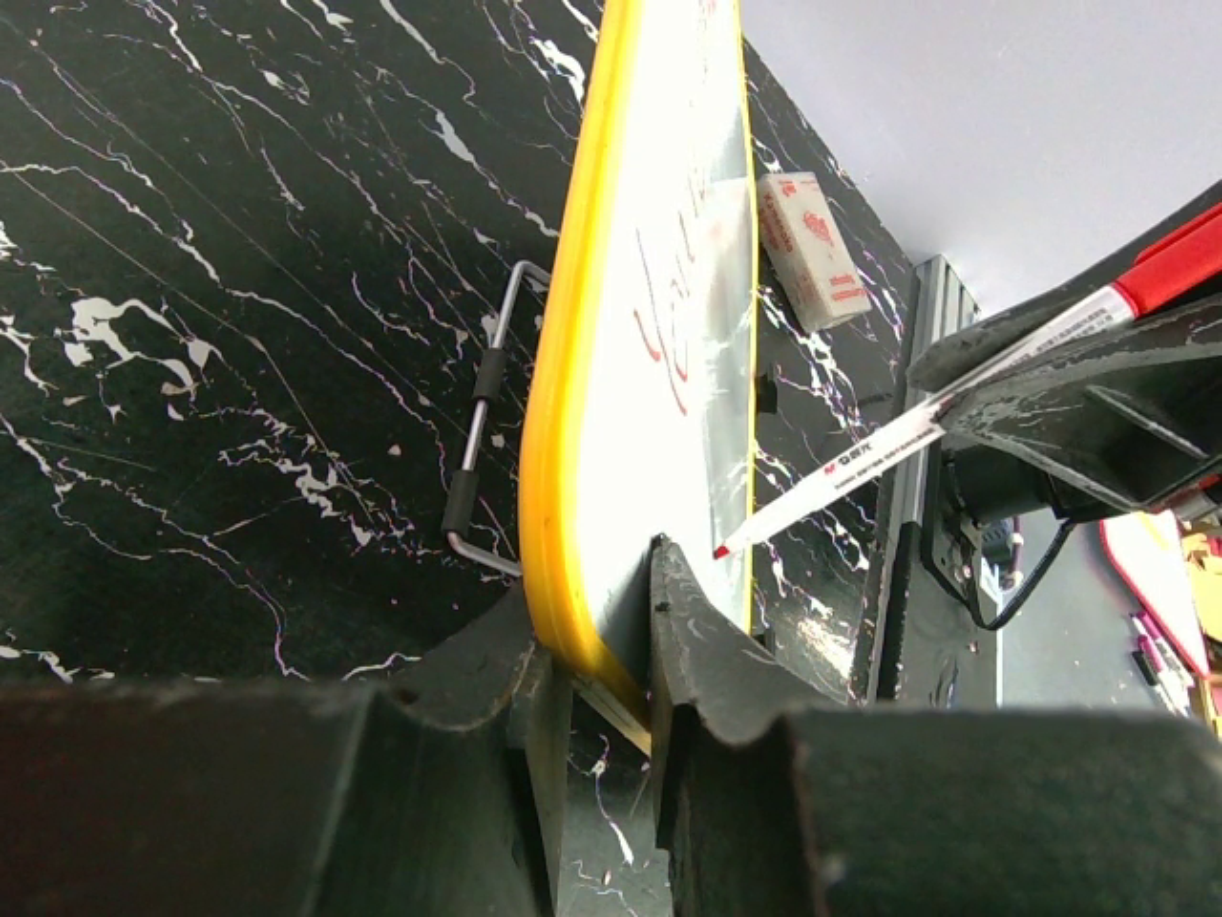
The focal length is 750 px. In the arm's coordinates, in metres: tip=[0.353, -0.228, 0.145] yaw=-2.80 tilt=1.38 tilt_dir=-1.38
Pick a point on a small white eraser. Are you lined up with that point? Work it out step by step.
Small white eraser: at (812, 241)
Going straight down, the gripper lands at: (342, 664)
Offset right in the picture: about 0.275 m
Offset up in the picture: about 0.331 m
Picture right, in the arm's axes = (cos(yaw), sin(yaw)) = (cos(-2.80), sin(-2.80)) = (-0.942, -0.335)
Picture up, in the arm's axes = (-sin(yaw), cos(yaw)) = (0.335, -0.942)
Move = offset right * picture right + offset up * picture up = 0.275 * (-0.942, -0.335) + 0.331 * (0.335, -0.942) = (-0.148, -0.404) m
Target = tip + move = (0.353, -0.228) + (-0.148, -0.404) = (0.205, -0.632) m
Distance to move = sqrt((-0.148)^2 + (-0.404)^2) = 0.430 m
Lined up (within 0.02 m)? 0.430 >= 0.02, so no
